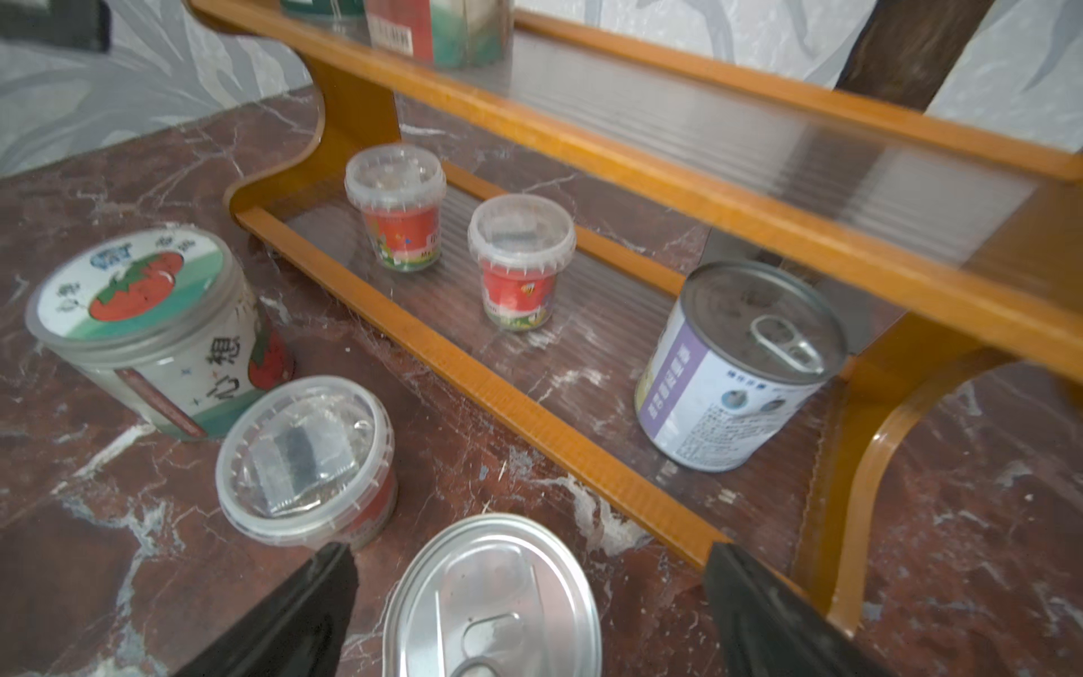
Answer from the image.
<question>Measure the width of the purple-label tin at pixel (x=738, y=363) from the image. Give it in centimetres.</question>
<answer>roughly 7.5 cm</answer>
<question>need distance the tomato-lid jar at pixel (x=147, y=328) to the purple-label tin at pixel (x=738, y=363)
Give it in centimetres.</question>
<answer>Around 26.4 cm, point to point.</answer>
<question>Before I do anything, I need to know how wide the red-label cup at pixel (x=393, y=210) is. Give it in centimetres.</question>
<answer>I'd say 5.9 cm.</answer>
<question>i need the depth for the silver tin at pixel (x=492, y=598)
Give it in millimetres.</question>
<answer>It's 141 mm away.</answer>
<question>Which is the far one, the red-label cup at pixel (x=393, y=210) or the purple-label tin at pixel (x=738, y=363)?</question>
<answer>The red-label cup is further away.</answer>
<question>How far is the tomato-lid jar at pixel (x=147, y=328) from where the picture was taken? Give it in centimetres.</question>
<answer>Its depth is about 17.4 cm.</answer>
